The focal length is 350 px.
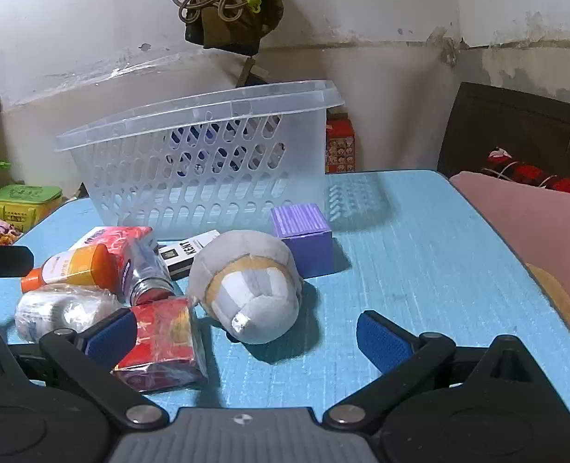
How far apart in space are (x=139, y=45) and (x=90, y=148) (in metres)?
0.953

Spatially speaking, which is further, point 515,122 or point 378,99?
point 378,99

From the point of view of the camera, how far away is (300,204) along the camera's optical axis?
0.288m

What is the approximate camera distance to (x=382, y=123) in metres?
1.257

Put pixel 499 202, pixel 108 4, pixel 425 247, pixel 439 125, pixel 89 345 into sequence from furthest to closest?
1. pixel 439 125
2. pixel 108 4
3. pixel 499 202
4. pixel 425 247
5. pixel 89 345

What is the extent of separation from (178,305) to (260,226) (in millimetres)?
130

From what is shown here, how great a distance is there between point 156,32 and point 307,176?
103.9cm

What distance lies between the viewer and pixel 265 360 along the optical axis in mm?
193

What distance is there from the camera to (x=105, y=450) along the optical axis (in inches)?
1.66

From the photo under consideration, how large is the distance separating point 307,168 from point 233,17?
738 millimetres

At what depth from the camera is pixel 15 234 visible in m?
0.921

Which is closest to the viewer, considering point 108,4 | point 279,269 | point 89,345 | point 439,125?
point 89,345

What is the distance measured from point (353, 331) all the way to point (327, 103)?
16.7 cm

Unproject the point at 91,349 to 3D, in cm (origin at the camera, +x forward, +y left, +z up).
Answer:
(8.4, 5.5, -3.4)

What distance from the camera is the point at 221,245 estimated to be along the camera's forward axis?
20.5 cm

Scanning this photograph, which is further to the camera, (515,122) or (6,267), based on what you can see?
(515,122)

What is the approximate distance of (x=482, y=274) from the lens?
0.782 ft

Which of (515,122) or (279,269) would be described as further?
(515,122)

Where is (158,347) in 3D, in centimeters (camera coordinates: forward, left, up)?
(17.2, 6.8, -6.4)

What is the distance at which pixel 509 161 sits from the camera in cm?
87.0

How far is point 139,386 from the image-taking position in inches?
6.51

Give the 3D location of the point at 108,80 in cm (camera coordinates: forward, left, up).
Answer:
(101.3, 60.5, 53.7)

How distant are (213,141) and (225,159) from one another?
1.9 cm
